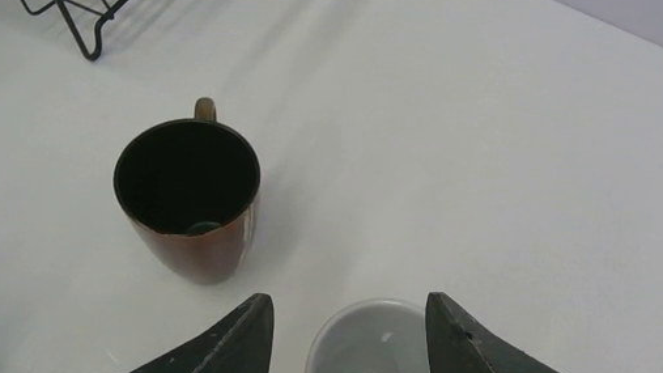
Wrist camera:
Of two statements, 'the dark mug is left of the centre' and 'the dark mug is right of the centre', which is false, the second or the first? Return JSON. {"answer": "the second"}
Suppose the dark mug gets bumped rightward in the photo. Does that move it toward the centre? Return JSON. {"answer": "yes"}
